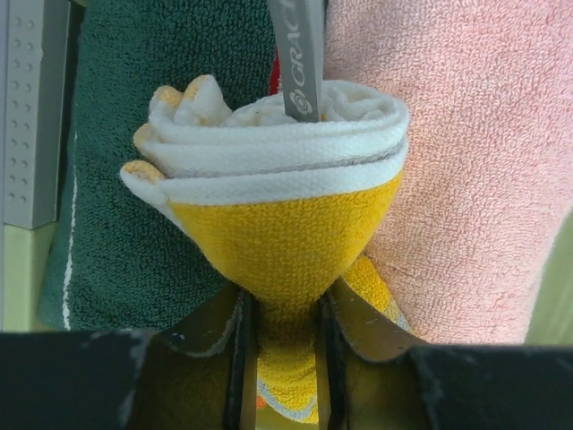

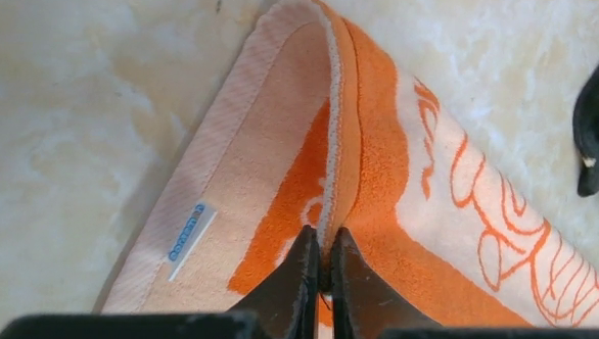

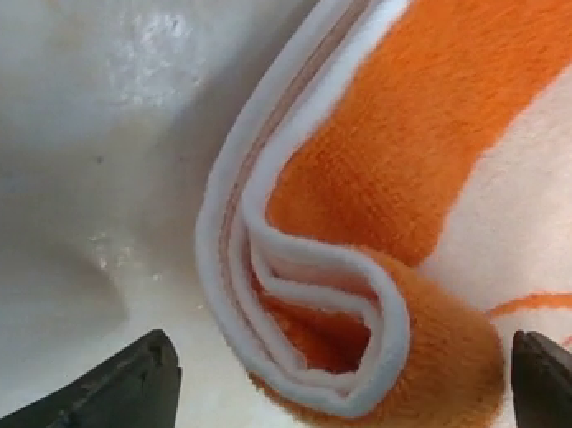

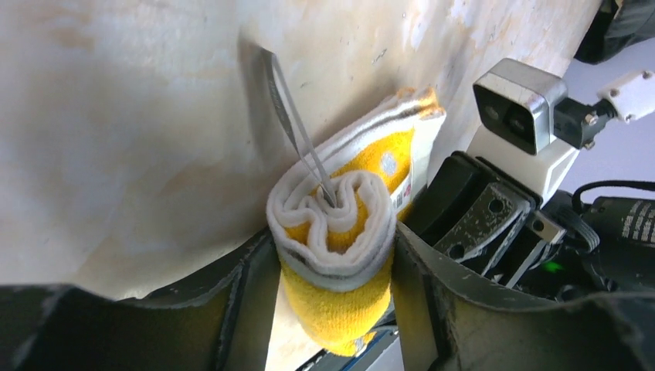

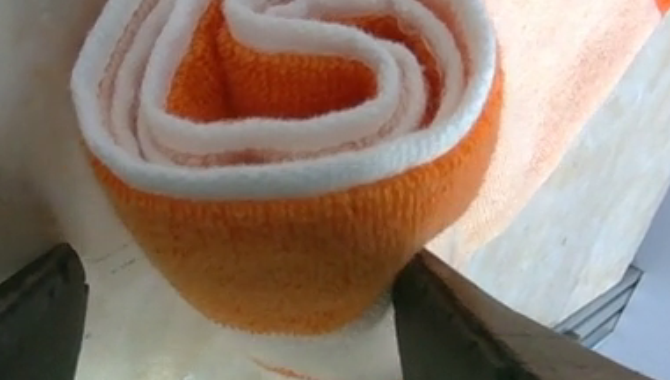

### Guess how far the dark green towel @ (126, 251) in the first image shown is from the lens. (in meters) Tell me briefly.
0.150 m.

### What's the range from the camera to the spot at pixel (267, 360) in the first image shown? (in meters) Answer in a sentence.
It's 0.113 m away.

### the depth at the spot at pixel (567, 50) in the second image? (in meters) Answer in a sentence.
It's 0.364 m away.

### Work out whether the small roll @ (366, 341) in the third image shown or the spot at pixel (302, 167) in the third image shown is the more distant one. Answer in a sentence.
The spot at pixel (302, 167) in the third image shown is the farther one.

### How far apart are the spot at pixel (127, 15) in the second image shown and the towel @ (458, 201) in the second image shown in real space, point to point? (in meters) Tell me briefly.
Around 0.230 m.

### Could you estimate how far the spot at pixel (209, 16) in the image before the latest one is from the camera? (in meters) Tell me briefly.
About 0.088 m from the camera.

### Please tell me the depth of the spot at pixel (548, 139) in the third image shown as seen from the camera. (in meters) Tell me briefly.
Somewhere near 0.211 m.

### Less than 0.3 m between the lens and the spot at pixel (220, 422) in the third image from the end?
yep

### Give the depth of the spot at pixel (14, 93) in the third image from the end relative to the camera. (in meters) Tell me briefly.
Approximately 0.133 m.

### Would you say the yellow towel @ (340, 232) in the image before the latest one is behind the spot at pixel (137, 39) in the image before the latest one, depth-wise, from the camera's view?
yep

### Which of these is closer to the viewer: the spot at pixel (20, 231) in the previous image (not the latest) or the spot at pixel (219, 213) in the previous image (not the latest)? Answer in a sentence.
The spot at pixel (20, 231) in the previous image (not the latest) is the nearer one.

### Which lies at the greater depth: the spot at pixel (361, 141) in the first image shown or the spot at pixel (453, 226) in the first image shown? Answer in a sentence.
My answer is the spot at pixel (453, 226) in the first image shown.

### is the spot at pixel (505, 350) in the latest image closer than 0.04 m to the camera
nope

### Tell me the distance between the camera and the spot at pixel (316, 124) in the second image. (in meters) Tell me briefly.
About 0.243 m.

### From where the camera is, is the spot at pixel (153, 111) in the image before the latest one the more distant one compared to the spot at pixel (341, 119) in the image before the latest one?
nope

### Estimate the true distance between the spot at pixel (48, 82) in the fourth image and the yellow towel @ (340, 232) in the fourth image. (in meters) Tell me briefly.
Close to 0.094 m.

